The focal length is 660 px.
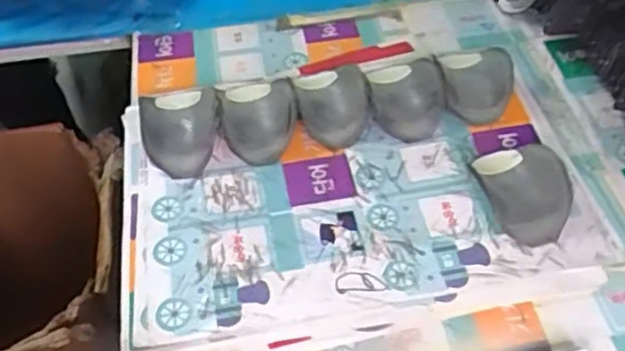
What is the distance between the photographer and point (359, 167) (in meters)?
0.892

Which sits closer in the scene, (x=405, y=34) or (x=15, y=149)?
(x=405, y=34)

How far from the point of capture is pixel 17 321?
1.549m

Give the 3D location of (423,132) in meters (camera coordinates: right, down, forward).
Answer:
(0.157, -0.061, 0.936)

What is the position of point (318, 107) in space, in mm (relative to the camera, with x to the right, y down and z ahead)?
(9, -99, 968)

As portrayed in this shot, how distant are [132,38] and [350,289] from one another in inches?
23.85

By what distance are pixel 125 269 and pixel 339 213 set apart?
27.2cm

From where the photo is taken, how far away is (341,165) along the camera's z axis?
0.896m

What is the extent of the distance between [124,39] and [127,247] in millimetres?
463

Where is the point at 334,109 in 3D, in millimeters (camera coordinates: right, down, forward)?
(32, -95, 958)

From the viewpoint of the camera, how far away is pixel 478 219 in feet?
2.756

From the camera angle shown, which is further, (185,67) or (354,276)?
(185,67)

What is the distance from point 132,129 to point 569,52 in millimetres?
716

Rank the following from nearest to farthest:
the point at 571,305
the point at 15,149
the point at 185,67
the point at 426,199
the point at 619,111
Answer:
the point at 571,305 → the point at 426,199 → the point at 619,111 → the point at 185,67 → the point at 15,149

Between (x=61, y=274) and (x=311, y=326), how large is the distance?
3.141 ft

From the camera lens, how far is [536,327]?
74.1 cm

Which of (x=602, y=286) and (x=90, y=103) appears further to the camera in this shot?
(x=90, y=103)

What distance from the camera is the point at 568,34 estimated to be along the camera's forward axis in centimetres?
108.8

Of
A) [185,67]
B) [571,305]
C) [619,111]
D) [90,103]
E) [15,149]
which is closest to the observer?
[571,305]

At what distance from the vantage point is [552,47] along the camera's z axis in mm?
1102

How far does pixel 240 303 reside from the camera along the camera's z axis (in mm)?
752

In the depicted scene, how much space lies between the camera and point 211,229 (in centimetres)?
82.5

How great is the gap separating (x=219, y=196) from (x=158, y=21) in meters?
0.425
